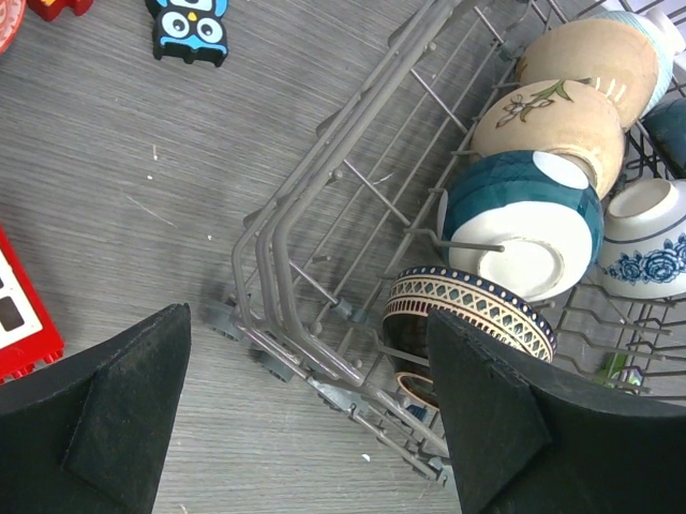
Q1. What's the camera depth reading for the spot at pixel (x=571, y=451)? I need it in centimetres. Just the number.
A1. 6.7

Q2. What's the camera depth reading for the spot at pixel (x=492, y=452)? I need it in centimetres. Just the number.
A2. 9.5

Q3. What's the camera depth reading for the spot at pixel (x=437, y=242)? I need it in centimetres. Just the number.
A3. 33.6

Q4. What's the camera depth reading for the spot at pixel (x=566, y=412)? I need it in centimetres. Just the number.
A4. 6.8

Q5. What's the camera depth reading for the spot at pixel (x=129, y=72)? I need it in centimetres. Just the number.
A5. 29.9

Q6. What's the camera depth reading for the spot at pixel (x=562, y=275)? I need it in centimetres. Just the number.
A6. 31.8

